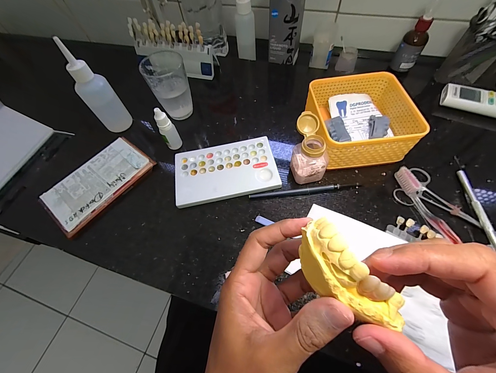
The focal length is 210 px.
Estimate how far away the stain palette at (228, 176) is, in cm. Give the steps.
Edge pixels: (174, 181), (275, 161)
Physical span ≈ 15.7 cm
Span in the image = √((275 - 174)² + (181 - 161)²) = 103 px
Distance = focal length × physical span / span in the image = 210 × 15.7 / 103 = 32.0 cm
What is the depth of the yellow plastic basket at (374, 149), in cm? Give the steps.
Edge pixels: (304, 110), (419, 110)
Physical span ≈ 17.2 cm
Span in the image = 419 - 304 = 115 px
Distance = focal length × physical span / span in the image = 210 × 17.2 / 115 = 31.4 cm
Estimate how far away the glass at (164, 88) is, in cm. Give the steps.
Edge pixels: (152, 53), (190, 115)
Physical span ≈ 12.5 cm
Span in the image = √((190 - 152)² + (115 - 53)²) = 73 px
Distance = focal length × physical span / span in the image = 210 × 12.5 / 73 = 36.0 cm
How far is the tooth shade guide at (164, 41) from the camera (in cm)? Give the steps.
Edge pixels: (133, 45), (213, 52)
Physical span ≈ 16.2 cm
Span in the image = √((213 - 133)² + (52 - 45)²) = 80 px
Distance = focal length × physical span / span in the image = 210 × 16.2 / 80 = 42.5 cm
